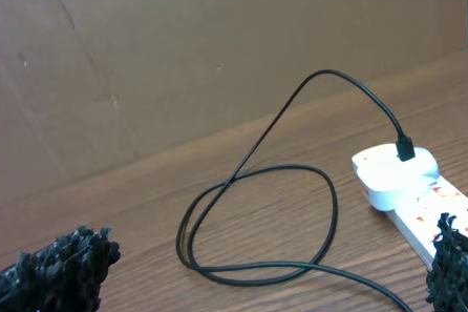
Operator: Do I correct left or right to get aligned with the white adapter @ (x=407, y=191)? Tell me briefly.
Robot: The white adapter @ (x=407, y=191) lies to the gripper's right.
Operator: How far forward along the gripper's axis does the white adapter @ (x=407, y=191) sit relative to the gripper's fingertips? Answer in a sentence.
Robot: Projected onto the approach axis, the distance from the fingertips to the white adapter @ (x=407, y=191) comes to 18 centimetres.
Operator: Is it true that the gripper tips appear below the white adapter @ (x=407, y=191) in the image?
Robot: Yes.
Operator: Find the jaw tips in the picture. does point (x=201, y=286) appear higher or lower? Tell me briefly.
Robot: Point (x=201, y=286) is lower in the picture.
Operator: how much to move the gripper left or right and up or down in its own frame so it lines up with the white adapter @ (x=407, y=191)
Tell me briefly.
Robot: Go 12 centimetres to the right and 11 centimetres down.
